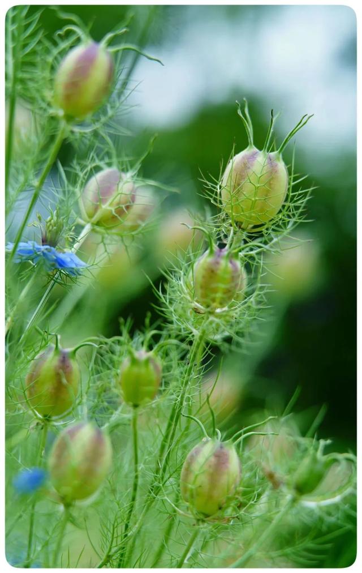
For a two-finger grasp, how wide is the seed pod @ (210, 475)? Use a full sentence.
The seed pod @ (210, 475) measures 2.0 cm across.
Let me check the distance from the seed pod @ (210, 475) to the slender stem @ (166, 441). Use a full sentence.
Between the seed pod @ (210, 475) and the slender stem @ (166, 441), the distance is 3.4 cm.
